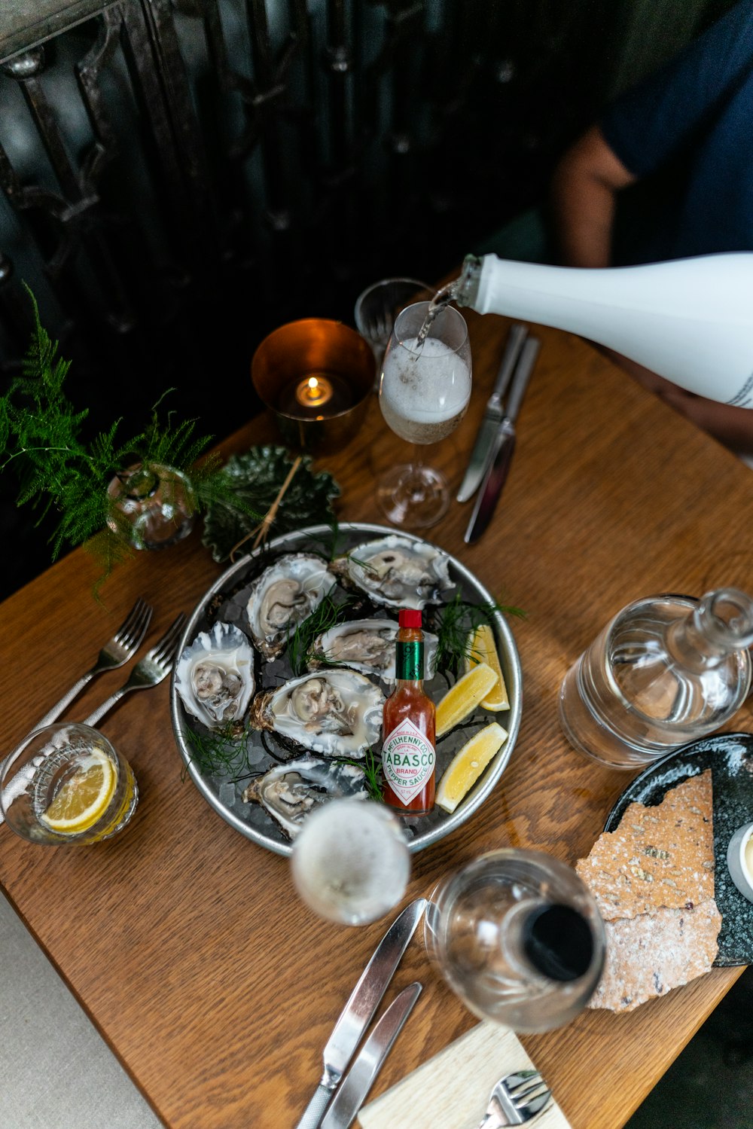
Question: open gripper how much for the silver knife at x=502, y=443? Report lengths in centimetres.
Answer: 1.8 cm

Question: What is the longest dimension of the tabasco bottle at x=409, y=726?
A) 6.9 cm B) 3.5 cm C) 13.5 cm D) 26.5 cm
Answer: C)

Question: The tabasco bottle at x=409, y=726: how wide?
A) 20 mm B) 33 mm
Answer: B)

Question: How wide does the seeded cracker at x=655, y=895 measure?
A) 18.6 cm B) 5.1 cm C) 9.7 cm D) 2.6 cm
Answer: C)

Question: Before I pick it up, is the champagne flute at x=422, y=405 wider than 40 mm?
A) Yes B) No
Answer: A)

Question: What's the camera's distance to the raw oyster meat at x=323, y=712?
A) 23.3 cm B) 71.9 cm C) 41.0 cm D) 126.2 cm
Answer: B)

